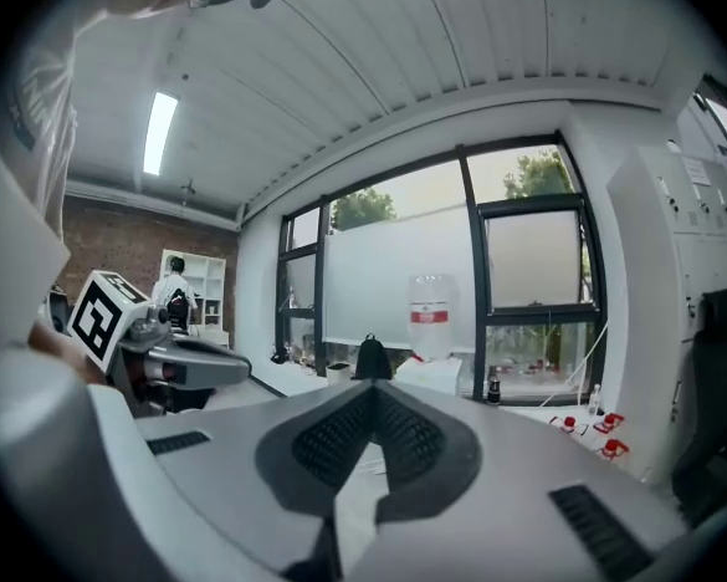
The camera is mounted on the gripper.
**Question:** Estimate the camera's range to the spot at pixel (286, 358).
**Answer:** 7.9 ft

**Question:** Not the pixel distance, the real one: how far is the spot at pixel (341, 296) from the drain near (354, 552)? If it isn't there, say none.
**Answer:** none

**Question:** Where in the image can you see the dispenser? If it isn't there, say none.
**Answer:** (431, 372)

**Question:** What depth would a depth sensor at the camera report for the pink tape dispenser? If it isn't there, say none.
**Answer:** none

